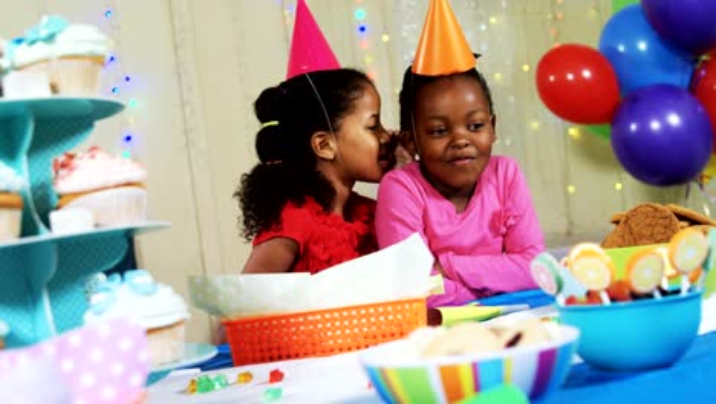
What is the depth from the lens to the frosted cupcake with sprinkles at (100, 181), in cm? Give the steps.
Edge pixels: (54, 186), (145, 186)
Real size across the line of sight ≈ 8.4 cm
Size in pixels = 145 − 54 = 91 px
Focal length ≈ 1010 px
Distance = focal length × real size ÷ size in pixels = 1010 × 8.4 ÷ 91 = 93.2 cm
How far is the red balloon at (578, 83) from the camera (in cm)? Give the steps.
Edge pixels: (535, 83), (619, 84)
Real size across the line of sight ≈ 19.7 cm
Size in pixels = √((619 − 535)² + (84 − 83)²) = 84 px
Distance = focal length × real size ÷ size in pixels = 1010 × 19.7 ÷ 84 = 236.9 cm
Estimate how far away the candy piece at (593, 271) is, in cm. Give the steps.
Edge pixels: (569, 270), (613, 270)
Real size across the line of sight ≈ 3.7 cm
Size in pixels = 613 − 569 = 44 px
Distance = focal length × real size ÷ size in pixels = 1010 × 3.7 ÷ 44 = 84.9 cm
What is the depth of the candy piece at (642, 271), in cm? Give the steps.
Edge pixels: (645, 249), (645, 294)
Real size across the line of sight ≈ 3.8 cm
Size in pixels = 294 − 249 = 45 px
Distance = focal length × real size ÷ size in pixels = 1010 × 3.8 ÷ 45 = 85.3 cm
